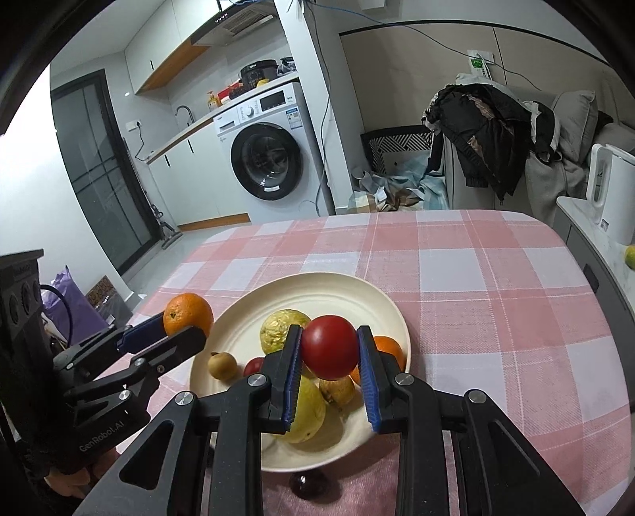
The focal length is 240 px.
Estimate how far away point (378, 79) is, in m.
1.246
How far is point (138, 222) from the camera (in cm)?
195.5
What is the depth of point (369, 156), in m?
1.582
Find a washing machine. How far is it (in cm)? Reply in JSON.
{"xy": [289, 185], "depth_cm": 133.4}
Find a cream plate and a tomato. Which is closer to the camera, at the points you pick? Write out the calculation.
Cream plate: pixel (316, 294), depth ≈ 25.2 cm
Tomato: pixel (329, 348), depth ≈ 10.2 cm
Comparison: 10.2 < 25.2
Closer to the camera: tomato
